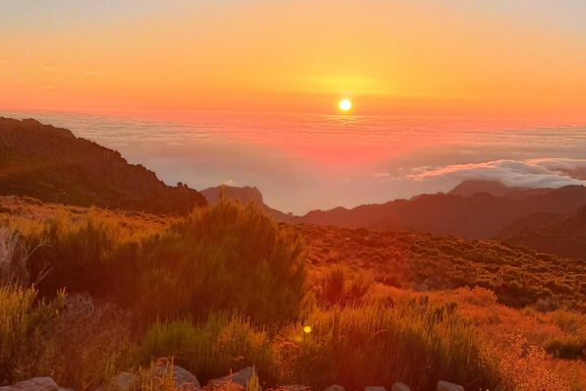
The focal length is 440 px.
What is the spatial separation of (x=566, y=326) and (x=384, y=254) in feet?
48.1

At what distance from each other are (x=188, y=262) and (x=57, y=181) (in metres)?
64.8

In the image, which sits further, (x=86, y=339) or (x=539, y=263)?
(x=539, y=263)

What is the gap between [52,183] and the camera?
62.9m

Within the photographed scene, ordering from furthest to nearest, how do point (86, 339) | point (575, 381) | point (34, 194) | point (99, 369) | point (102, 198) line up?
point (102, 198) > point (34, 194) > point (575, 381) > point (86, 339) > point (99, 369)

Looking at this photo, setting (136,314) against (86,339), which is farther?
(136,314)

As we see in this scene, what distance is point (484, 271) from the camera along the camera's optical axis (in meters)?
26.1

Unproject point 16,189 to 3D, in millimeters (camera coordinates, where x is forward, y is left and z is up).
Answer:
(53280, 31919, 769)

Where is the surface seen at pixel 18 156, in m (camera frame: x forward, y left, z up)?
(69.65, 41.54, 5.92)

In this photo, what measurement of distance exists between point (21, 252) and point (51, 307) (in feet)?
9.85

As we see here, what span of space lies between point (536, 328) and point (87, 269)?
37.2ft

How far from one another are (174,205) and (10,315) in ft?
236

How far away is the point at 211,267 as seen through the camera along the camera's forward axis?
8106 mm

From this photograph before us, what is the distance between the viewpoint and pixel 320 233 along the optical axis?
35.4 metres

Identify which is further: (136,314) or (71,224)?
(71,224)

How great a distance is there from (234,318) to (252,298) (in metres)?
1.73

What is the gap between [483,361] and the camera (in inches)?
224

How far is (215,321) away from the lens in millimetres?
5920

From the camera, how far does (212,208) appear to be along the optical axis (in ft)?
37.1

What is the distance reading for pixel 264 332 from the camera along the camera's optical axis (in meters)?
5.58

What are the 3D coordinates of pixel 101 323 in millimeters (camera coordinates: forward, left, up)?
(6610, 2744, -1845)

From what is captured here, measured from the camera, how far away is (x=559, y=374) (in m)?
7.18

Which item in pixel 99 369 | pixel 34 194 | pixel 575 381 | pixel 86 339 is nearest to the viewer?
pixel 99 369
